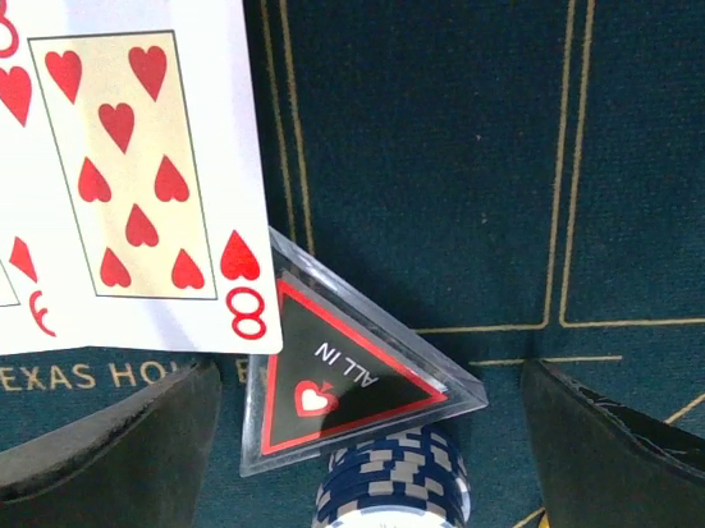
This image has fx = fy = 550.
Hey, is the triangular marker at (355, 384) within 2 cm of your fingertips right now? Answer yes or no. yes
